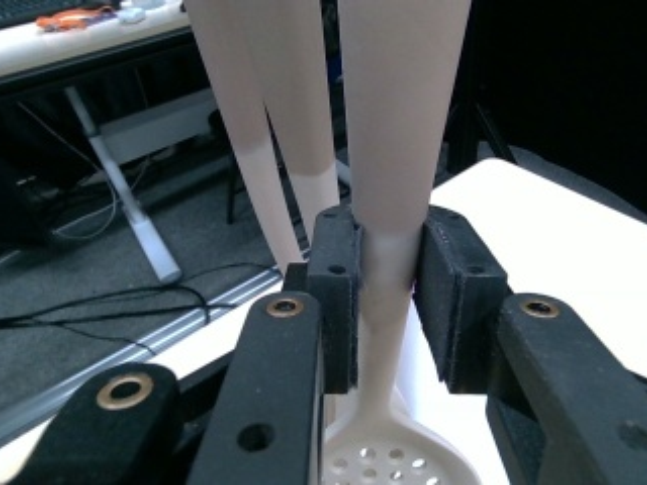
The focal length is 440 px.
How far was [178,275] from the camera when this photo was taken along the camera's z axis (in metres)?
1.493

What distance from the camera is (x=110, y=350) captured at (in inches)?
52.26

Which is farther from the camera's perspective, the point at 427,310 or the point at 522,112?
the point at 522,112

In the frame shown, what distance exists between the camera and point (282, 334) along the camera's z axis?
6.9 centimetres

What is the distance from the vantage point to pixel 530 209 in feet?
1.819

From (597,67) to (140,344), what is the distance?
151.8cm

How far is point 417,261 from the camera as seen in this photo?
0.109 meters

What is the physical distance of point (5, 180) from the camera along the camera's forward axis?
53.96 inches

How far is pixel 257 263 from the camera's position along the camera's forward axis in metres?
1.508

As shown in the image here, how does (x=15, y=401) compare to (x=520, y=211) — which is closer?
(x=520, y=211)

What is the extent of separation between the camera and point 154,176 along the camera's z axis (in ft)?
6.620

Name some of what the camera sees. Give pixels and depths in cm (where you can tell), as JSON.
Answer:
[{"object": "perforated bowl", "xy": [385, 459]}, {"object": "handle", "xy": [389, 190], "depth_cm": 9.0}]

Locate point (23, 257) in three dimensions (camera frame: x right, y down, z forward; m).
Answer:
(-1.110, 0.057, 1.712)

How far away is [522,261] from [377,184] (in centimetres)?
45.4

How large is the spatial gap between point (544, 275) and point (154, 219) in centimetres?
159.7

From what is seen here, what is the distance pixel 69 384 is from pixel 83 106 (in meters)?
0.834

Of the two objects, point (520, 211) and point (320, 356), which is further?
point (520, 211)

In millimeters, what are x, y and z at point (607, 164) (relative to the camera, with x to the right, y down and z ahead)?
(870, -239, 1273)
